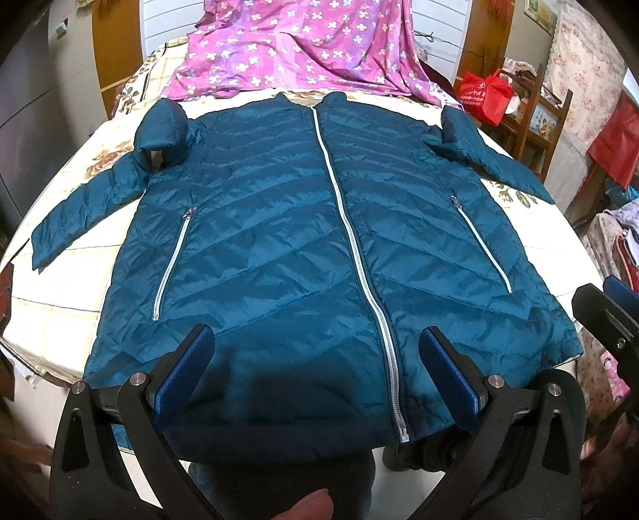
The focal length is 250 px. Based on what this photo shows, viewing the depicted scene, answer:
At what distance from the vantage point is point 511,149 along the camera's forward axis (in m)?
0.915

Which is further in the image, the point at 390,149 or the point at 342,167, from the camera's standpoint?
the point at 390,149

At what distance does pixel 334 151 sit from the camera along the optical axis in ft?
1.210

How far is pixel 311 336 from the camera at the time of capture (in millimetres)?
168

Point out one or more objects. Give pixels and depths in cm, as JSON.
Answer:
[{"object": "jacket", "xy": [288, 256], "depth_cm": 22.1}]

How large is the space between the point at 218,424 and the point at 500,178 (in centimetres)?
62.2

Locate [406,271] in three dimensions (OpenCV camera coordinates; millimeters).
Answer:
(84, 8, 219)

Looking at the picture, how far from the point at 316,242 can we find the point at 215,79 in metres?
0.810

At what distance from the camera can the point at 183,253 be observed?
0.220m

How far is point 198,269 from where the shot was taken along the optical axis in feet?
0.677

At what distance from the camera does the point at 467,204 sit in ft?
1.022

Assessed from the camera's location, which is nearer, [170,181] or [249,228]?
[249,228]

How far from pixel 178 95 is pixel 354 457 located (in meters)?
1.008

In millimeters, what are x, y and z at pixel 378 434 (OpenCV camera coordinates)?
(39, 108, 124)

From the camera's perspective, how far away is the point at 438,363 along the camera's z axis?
8.7 cm

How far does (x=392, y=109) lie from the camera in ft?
2.064

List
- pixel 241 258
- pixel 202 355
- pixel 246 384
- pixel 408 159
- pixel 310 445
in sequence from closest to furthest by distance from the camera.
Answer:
pixel 202 355, pixel 310 445, pixel 246 384, pixel 241 258, pixel 408 159

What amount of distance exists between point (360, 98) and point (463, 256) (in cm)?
68.1
